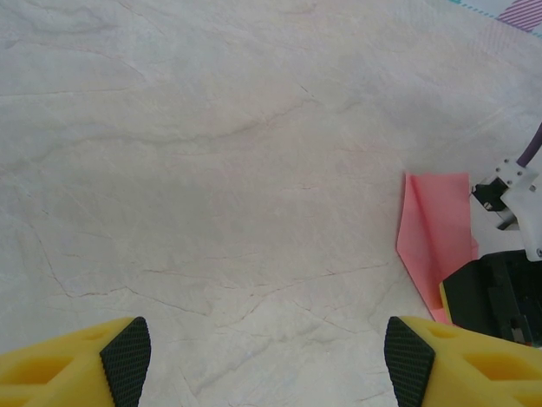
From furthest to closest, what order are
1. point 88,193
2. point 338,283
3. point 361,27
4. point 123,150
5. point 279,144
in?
point 361,27, point 279,144, point 338,283, point 123,150, point 88,193

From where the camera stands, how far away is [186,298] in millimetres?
244

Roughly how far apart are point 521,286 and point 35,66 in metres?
0.398

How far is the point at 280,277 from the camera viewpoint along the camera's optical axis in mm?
276

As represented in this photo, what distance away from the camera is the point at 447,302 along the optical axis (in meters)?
0.293

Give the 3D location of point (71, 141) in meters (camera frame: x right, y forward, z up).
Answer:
(-0.152, 0.254, 0.047)

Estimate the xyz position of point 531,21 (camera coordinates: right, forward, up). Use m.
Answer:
(0.468, 0.621, 0.328)

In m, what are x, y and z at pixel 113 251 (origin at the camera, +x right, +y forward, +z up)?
(-0.112, 0.237, -0.034)

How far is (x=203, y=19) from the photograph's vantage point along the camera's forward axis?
34.7 cm

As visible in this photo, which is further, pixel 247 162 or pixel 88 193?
pixel 247 162

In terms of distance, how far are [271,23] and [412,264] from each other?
297 mm

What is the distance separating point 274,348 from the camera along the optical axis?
254 mm

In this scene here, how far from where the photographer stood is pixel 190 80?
1.028ft

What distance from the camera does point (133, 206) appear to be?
0.253 meters

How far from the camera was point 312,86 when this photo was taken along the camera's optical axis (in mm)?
368

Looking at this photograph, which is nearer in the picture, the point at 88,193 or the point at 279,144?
the point at 88,193

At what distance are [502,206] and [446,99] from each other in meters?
0.232

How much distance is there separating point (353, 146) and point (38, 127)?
281mm

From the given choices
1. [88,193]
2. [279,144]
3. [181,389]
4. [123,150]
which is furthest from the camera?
[279,144]

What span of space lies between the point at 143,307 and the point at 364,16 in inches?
17.32

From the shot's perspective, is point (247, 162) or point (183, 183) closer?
point (183, 183)

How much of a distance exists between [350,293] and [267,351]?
0.089m

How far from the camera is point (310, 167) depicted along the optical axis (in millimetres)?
327
